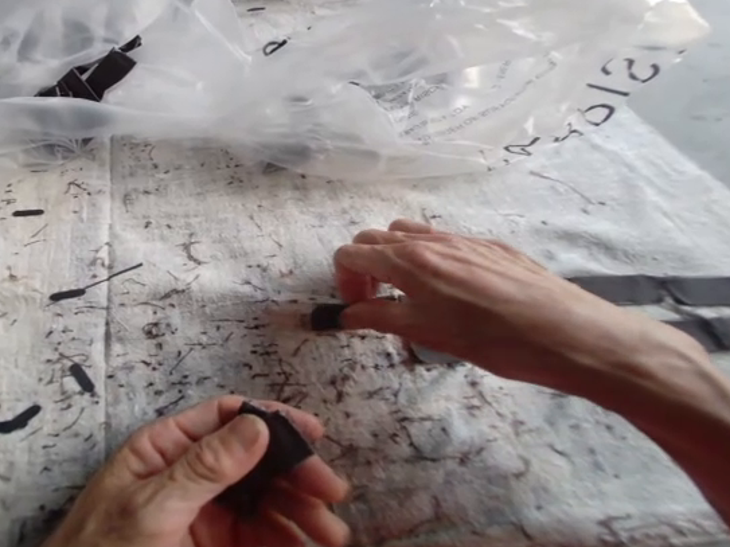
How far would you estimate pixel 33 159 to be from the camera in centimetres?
21.8

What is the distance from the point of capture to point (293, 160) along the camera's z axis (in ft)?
0.93

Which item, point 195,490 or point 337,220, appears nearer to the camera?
point 195,490

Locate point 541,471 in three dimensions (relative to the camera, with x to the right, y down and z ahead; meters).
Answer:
(0.074, 0.120, 0.283)

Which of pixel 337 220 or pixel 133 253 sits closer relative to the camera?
pixel 133 253

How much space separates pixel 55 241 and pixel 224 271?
0.11 metres

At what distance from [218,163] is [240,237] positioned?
81 mm

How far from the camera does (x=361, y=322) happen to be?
0.25m

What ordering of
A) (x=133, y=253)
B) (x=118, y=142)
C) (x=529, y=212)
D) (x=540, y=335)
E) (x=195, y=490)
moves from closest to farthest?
(x=195, y=490) → (x=540, y=335) → (x=133, y=253) → (x=118, y=142) → (x=529, y=212)

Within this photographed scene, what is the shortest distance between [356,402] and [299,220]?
5.43 inches

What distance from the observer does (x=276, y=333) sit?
0.26 metres

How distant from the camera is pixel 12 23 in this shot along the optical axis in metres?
0.16

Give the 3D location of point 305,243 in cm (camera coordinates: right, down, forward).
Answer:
(-3.6, -2.4, 28.1)

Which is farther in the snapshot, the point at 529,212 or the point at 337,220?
the point at 529,212

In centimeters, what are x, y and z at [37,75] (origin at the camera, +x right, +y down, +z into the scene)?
(-21.4, -17.7, 20.8)

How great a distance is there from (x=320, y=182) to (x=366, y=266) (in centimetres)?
11.4

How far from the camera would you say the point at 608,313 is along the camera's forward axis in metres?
0.21

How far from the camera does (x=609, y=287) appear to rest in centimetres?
34.3

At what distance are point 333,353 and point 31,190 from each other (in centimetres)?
23.6

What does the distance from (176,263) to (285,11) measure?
0.40 metres

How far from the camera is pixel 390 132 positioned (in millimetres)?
261

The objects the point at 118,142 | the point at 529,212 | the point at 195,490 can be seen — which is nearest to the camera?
the point at 195,490

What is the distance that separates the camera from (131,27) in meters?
0.24
